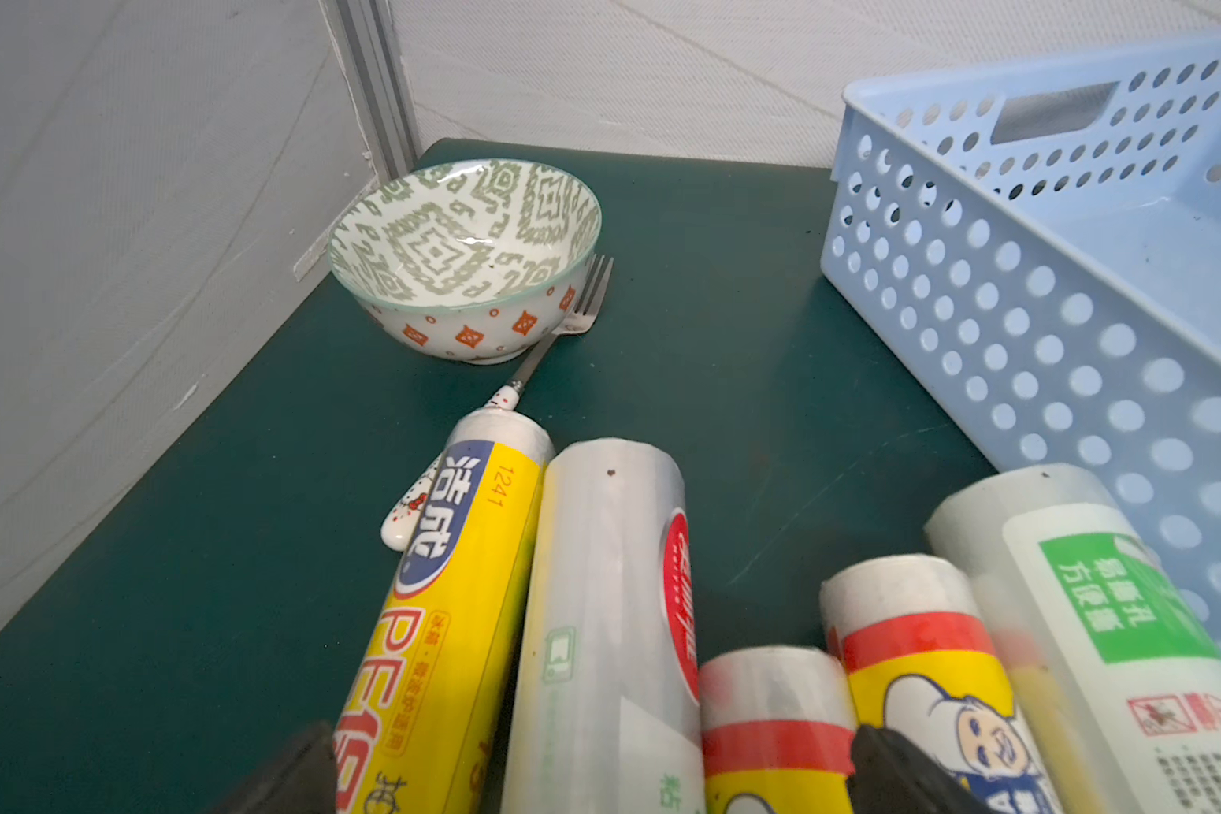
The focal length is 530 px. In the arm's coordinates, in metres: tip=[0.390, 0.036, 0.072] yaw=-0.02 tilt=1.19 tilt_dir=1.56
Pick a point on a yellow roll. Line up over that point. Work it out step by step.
Yellow roll: pixel (443, 654)
Going straight down, the gripper lands at: (606, 784)
Gap right in the picture ~ -0.043 m
Gap up in the picture ~ 0.031 m
Picture right, in the arm's axes = (cos(yaw), sin(yaw)) = (cos(-0.02), sin(-0.02)) = (1.000, -0.020)
Picture up, in the arm's axes = (-sin(yaw), cos(yaw)) = (0.020, 1.000)
Move = gap right * picture right + gap up * picture up = -0.043 * (1.000, -0.020) + 0.031 * (0.020, 1.000) = (-0.042, 0.032) m
Goal = tip + move = (0.390, 0.036) + (-0.042, 0.032) = (0.348, 0.068) m
Length of the move = sqrt((-0.042)**2 + 0.032**2) = 0.053 m
Lined up already (within 0.02 m)? 0.053 >= 0.02, so no
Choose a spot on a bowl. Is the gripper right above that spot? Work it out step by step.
Bowl: pixel (464, 244)
Going straight down, the gripper lands at: (606, 784)
Gap right in the picture ~ -0.078 m
Gap up in the picture ~ 0.255 m
Picture right, in the arm's axes = (cos(yaw), sin(yaw)) = (cos(-0.02), sin(-0.02)) = (1.000, -0.020)
Picture up, in the arm's axes = (-sin(yaw), cos(yaw)) = (0.020, 1.000)
Move = gap right * picture right + gap up * picture up = -0.078 * (1.000, -0.020) + 0.255 * (0.020, 1.000) = (-0.073, 0.257) m
Goal = tip + move = (0.390, 0.036) + (-0.073, 0.257) = (0.317, 0.293) m
Length of the move = sqrt((-0.073)**2 + 0.257**2) = 0.267 m
Lined up (within 0.02 m)? 0.267 >= 0.02, so no
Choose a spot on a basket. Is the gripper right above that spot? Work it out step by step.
Basket: pixel (999, 326)
Going straight down, the gripper lands at: (606, 784)
Gap right in the picture ~ 0.145 m
Gap up in the picture ~ 0.137 m
Picture right, in the arm's axes = (cos(yaw), sin(yaw)) = (cos(-0.02), sin(-0.02)) = (1.000, -0.020)
Picture up, in the arm's axes = (-sin(yaw), cos(yaw)) = (0.020, 1.000)
Move = gap right * picture right + gap up * picture up = 0.145 * (1.000, -0.020) + 0.137 * (0.020, 1.000) = (0.148, 0.134) m
Goal = tip + move = (0.390, 0.036) + (0.148, 0.134) = (0.538, 0.170) m
Length of the move = sqrt(0.148**2 + 0.134**2) = 0.200 m
Lined up (within 0.02 m)? 0.200 >= 0.02, so no
